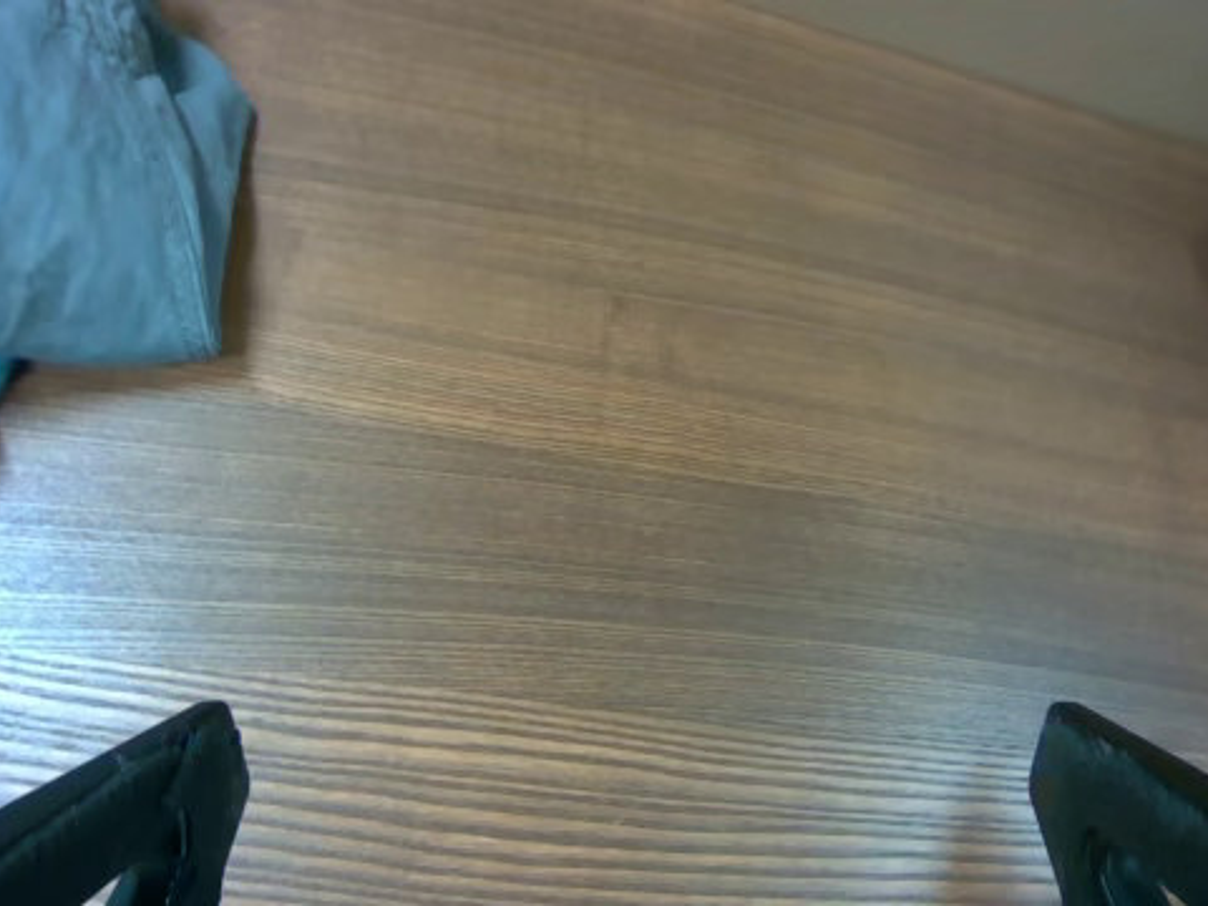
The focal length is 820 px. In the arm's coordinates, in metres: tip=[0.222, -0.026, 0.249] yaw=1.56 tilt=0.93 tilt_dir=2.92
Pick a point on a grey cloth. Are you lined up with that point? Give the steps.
Grey cloth: at (44, 122)
Going straight down, the gripper lands at: (460, 815)
Error right in the image ≈ -0.194 m
Error up in the image ≈ 0.243 m
Image right, in the arm's axes = (cos(yaw), sin(yaw)) = (cos(1.56), sin(1.56)) = (0.011, 1.000)
Image up, in the arm's axes = (-sin(yaw), cos(yaw)) = (-1.000, 0.011)
Move = error right · image right + error up · image up = -0.194 · (0.011, 1.000) + 0.243 · (-1.000, 0.011) = (-0.245, -0.191) m
New position = tip + move = (0.222, -0.026) + (-0.245, -0.191) = (-0.023, -0.217) m
Length of the move = √((-0.245)² + (-0.191)²) = 0.311 m
Lined up (within 0.02 m)? 0.311 ≥ 0.02, so no
